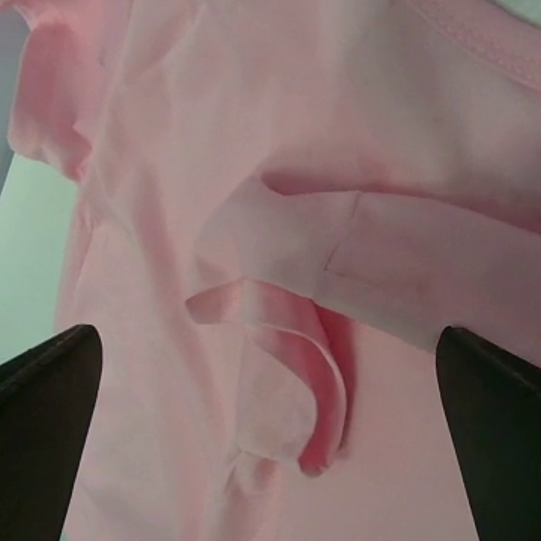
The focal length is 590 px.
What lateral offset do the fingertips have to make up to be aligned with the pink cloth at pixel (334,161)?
2.7 cm right
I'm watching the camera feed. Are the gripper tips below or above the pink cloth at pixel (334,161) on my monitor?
below
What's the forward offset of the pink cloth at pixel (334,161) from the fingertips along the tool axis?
8.4 cm
